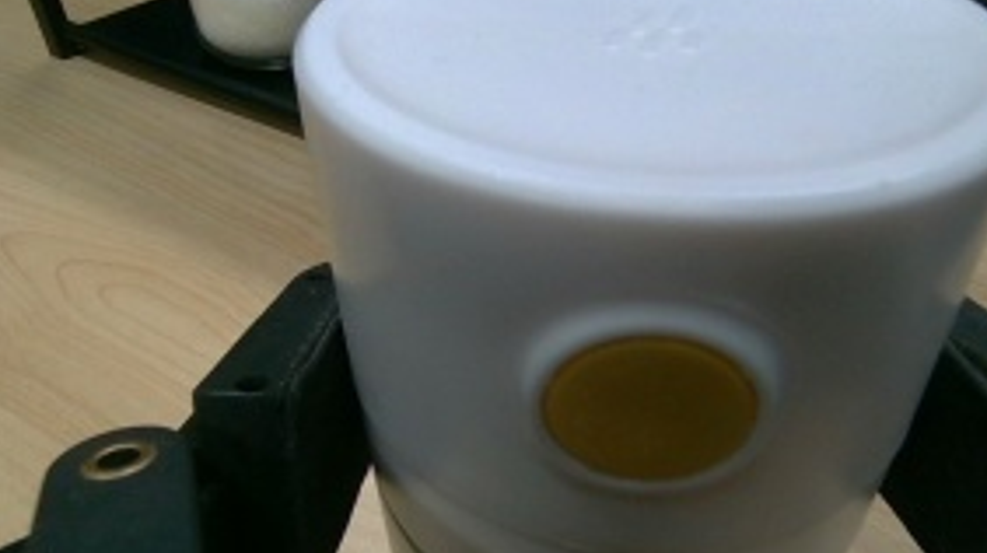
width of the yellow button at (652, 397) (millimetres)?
13 millimetres
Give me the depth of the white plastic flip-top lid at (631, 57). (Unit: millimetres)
52 millimetres
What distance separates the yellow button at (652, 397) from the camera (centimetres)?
4.7 centimetres
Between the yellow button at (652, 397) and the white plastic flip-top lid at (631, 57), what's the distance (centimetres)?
2.3 centimetres
